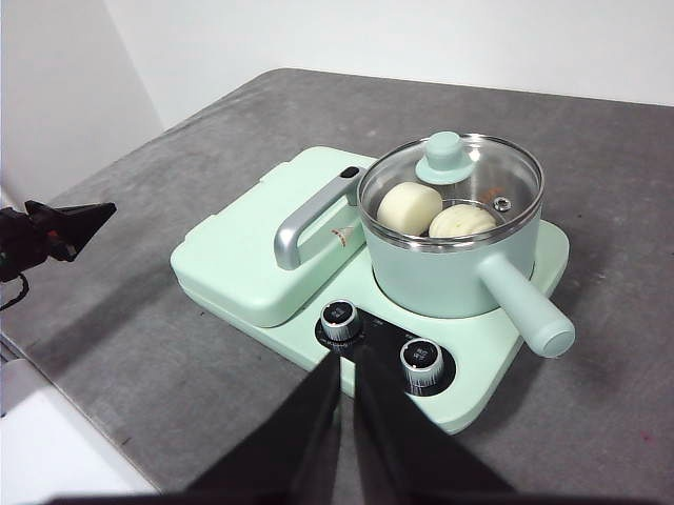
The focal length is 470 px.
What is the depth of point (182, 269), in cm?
49.5
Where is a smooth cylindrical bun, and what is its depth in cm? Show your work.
Position in the image: (411, 205)
Edge pixels: (385, 195), (431, 218)
Apparent span = sqrt((431 - 385)^2 + (218 - 195)^2) = 51 px
True span: about 4.8 cm
Distance from the camera = focal length * true span / apparent span = 470 * 4.8 / 51 = 44.2 cm
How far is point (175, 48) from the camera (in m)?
1.38
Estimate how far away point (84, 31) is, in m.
1.43
